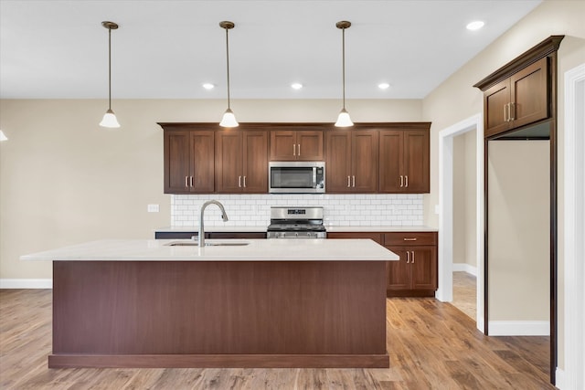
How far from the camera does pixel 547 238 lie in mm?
3467

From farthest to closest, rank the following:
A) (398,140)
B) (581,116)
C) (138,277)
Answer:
(398,140)
(138,277)
(581,116)

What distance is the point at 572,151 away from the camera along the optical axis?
2.38m

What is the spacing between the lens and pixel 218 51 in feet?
12.2

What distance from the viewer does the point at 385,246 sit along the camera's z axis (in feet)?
15.6

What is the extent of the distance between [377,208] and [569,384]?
3.19 meters

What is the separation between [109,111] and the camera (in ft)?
10.3

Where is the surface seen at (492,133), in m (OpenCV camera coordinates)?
(1.74, -0.53, 3.31)

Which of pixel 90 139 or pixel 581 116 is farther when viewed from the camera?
pixel 90 139

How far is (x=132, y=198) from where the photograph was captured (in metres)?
5.37

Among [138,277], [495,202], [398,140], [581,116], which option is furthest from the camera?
[398,140]

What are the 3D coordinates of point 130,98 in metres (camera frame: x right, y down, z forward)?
(-2.28, -1.36, 5.32)

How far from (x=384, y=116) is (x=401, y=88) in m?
0.59

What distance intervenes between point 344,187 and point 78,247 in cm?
320

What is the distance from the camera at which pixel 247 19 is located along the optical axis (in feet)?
10.0

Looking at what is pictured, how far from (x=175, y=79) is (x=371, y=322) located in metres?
3.49

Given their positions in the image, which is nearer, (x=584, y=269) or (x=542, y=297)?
(x=584, y=269)

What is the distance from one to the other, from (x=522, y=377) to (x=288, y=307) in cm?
172

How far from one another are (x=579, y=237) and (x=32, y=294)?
19.4ft

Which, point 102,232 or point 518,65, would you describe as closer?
point 518,65

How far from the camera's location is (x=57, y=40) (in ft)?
11.3

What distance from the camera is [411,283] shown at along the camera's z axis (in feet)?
15.7

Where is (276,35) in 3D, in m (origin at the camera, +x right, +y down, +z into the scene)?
(-0.14, -1.41, 3.34)
